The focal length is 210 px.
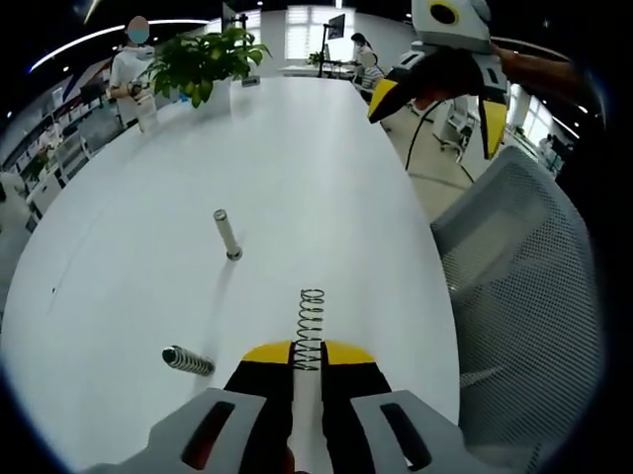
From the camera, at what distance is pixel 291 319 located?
0.168 meters

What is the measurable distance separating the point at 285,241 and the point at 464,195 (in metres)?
0.228

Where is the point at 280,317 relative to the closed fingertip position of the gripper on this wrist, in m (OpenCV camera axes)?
(-0.029, 0.001, 0.053)

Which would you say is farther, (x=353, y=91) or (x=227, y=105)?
(x=353, y=91)

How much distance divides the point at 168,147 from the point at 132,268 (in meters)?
0.368

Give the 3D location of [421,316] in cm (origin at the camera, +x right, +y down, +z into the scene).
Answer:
(10.5, 6.6, 17.1)

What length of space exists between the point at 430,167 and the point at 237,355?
2484 millimetres

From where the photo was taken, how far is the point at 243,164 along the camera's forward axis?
0.316m

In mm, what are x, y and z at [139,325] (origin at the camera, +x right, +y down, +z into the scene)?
(-171, 79, 146)

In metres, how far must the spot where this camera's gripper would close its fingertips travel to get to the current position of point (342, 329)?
0.055

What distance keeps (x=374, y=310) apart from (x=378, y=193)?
176mm

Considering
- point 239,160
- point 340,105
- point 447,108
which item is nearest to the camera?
point 239,160

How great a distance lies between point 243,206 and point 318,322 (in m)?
0.169

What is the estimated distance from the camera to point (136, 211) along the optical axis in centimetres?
24.5

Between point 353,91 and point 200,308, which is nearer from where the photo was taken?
point 200,308

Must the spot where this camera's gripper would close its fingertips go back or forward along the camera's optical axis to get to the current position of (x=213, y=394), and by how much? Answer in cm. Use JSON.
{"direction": "back", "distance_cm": 6.5}

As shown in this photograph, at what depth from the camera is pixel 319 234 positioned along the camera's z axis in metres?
0.227

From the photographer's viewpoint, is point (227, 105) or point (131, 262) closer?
point (131, 262)

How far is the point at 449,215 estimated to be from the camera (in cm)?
22.6

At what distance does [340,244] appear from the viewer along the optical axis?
0.722ft

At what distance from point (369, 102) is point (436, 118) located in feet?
4.664

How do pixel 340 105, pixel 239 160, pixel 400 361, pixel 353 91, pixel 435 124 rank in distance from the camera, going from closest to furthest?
pixel 400 361 → pixel 239 160 → pixel 340 105 → pixel 353 91 → pixel 435 124

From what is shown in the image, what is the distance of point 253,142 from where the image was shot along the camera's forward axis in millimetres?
373

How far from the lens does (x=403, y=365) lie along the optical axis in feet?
0.468

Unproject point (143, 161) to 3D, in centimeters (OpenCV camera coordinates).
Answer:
(-40.7, -20.8, 35.6)

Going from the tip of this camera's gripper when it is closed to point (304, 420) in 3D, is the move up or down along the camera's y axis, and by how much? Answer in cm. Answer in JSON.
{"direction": "down", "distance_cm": 7.1}

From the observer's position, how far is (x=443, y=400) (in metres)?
0.118
